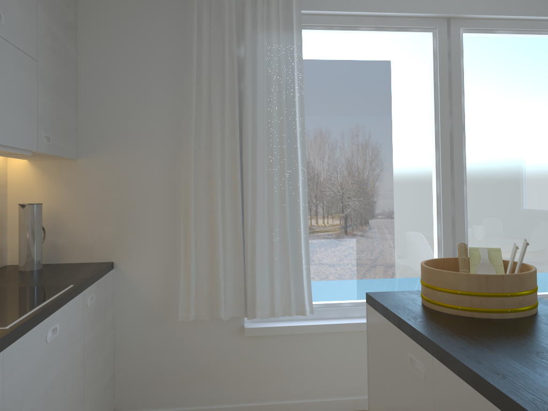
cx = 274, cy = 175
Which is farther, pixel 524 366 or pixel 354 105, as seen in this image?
pixel 354 105

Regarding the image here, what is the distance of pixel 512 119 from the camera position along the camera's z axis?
316 cm

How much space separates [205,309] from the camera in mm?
2731

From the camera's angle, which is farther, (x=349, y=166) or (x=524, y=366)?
(x=349, y=166)

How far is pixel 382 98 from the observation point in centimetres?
307

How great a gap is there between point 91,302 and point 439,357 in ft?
5.63

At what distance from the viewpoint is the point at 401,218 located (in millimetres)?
3062

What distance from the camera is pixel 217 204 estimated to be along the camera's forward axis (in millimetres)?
2745

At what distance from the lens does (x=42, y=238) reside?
8.96ft

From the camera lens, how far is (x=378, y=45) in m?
3.08

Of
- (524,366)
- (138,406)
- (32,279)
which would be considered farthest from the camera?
(138,406)

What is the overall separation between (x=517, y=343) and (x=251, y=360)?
1892mm

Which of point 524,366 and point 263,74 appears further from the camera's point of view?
point 263,74

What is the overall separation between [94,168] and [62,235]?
0.43m

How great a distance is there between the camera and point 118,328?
2.76 meters

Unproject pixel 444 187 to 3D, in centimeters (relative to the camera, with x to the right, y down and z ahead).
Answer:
(110, 7, 306)

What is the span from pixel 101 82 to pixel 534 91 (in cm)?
279

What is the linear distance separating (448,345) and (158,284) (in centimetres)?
193

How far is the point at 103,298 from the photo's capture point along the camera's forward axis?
252 cm

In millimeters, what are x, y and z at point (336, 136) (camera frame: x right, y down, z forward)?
(402, -252, 3029)

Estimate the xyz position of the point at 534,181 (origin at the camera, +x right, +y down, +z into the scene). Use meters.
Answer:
(1.74, 0.04, 3.17)

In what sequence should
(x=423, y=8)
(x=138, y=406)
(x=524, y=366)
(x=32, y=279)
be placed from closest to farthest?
1. (x=524, y=366)
2. (x=32, y=279)
3. (x=138, y=406)
4. (x=423, y=8)

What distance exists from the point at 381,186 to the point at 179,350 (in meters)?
1.60
